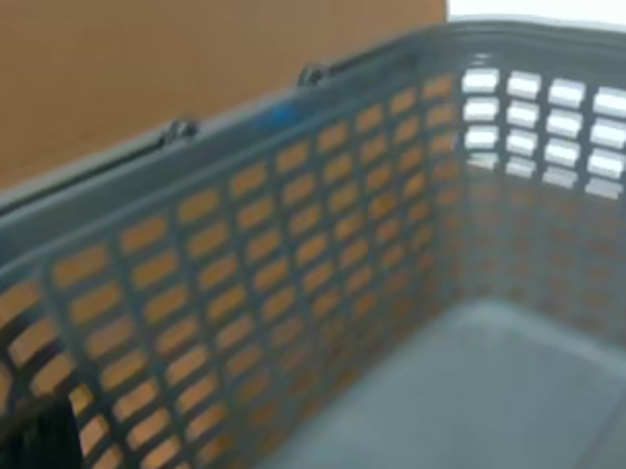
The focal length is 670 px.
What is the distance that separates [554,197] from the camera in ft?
1.62

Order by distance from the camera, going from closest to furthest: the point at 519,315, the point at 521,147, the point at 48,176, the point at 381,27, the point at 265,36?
the point at 48,176
the point at 521,147
the point at 519,315
the point at 265,36
the point at 381,27

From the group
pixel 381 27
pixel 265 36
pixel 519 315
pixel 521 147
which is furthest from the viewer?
pixel 381 27

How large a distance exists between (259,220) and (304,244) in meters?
0.04

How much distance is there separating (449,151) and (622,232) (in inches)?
5.62

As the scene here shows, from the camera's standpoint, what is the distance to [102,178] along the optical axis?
1.129 ft

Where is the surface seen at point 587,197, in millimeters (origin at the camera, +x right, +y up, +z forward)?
(200, 27, 472)

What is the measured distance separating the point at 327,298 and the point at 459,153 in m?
0.16

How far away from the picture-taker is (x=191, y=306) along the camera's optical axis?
40.1cm

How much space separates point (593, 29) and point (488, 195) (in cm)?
15.7

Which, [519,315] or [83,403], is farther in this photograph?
[519,315]

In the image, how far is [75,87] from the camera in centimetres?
51.0

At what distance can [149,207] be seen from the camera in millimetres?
363

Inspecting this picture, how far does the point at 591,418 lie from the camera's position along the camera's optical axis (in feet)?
1.54

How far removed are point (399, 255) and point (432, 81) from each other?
0.14 m

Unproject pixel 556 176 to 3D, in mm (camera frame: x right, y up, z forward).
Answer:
(182, 43, 484)

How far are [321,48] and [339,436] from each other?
37.8cm

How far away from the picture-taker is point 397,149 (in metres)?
0.49

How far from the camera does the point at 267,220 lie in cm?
42.3

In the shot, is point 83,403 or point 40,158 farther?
point 40,158

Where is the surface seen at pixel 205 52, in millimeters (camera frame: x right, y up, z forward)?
(-91, 157, 580)

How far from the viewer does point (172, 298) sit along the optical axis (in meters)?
0.39

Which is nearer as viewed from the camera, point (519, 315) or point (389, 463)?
point (389, 463)
